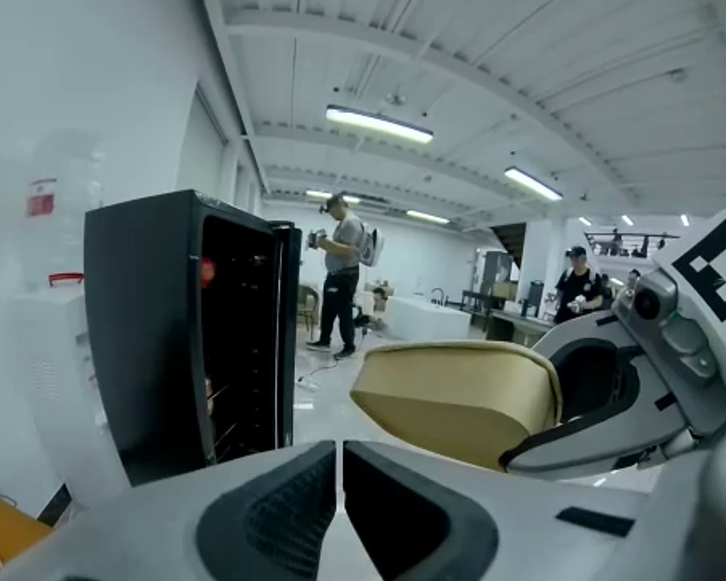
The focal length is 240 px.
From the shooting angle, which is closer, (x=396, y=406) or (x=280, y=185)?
(x=396, y=406)

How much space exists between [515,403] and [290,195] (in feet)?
19.846

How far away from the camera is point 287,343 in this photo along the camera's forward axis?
2.310 feet

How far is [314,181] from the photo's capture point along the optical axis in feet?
16.061

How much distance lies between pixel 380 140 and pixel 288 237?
359.4 cm

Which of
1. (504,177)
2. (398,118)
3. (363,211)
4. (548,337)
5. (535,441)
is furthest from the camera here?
(363,211)

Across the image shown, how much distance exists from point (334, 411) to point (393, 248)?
4876 millimetres

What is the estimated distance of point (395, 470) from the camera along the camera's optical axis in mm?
71

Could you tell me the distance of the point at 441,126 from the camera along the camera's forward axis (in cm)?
281.7

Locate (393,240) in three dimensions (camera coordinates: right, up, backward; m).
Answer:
(0.759, 1.239, -6.039)

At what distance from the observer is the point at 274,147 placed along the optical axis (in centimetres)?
369.6

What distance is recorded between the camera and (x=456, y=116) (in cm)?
254.2

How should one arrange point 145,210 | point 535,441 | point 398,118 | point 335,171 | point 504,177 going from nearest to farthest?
point 535,441 < point 145,210 < point 398,118 < point 504,177 < point 335,171

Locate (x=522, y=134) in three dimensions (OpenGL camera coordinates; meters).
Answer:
(1.940, 1.927, -2.517)

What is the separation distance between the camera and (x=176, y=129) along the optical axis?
1.253 m

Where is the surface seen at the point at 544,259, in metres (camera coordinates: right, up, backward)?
(3.905, 0.748, -4.712)

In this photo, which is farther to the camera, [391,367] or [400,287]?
[400,287]

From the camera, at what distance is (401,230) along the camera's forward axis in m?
6.092

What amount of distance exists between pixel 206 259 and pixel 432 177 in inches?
187.88

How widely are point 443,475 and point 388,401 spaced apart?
0.104 meters

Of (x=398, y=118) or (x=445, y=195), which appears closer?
(x=398, y=118)

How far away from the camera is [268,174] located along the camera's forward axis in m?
4.631

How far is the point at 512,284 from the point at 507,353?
21.643 ft
